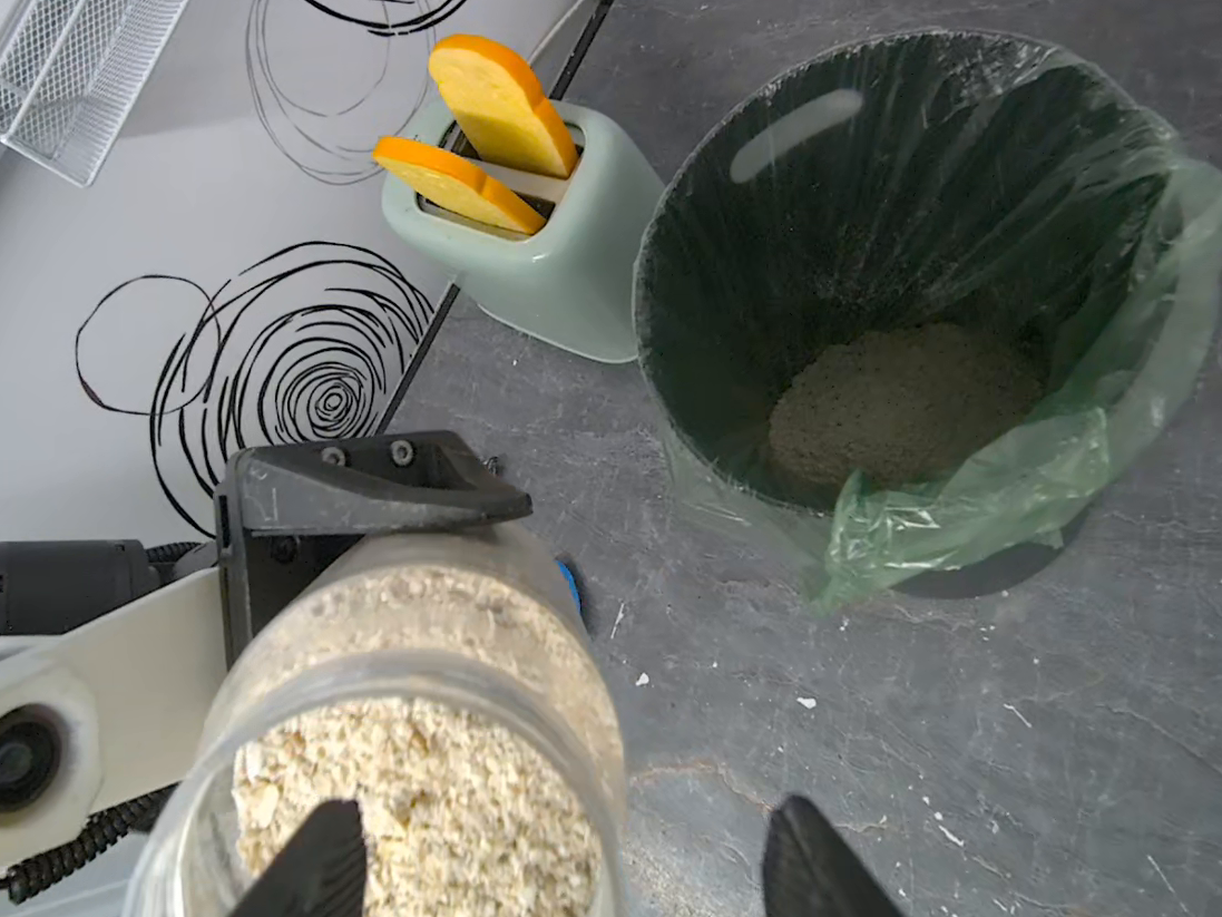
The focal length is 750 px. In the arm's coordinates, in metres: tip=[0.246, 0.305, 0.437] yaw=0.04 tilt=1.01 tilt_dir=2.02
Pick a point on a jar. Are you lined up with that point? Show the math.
Jar: pixel (442, 617)
Spot straight below the gripper: (971, 789)
Offset right in the image ≈ -0.034 m
Offset up in the image ≈ 0.030 m
Image right, in the arm's axes = (cos(yaw), sin(yaw)) = (cos(0.04), sin(0.04)) = (0.999, 0.040)
Image up, in the arm's axes = (-sin(yaw), cos(yaw)) = (-0.040, 0.999)
Move = offset right × image right + offset up × image up = -0.034 × (0.999, 0.040) + 0.030 × (-0.040, 0.999) = (-0.035, 0.029) m
New position = tip + move = (0.246, 0.305) + (-0.035, 0.029) = (0.211, 0.334) m
Length of the move = √((-0.035)² + 0.029²) = 0.045 m
Lined up (within 0.02 m)? 0.045 ≥ 0.02, so no
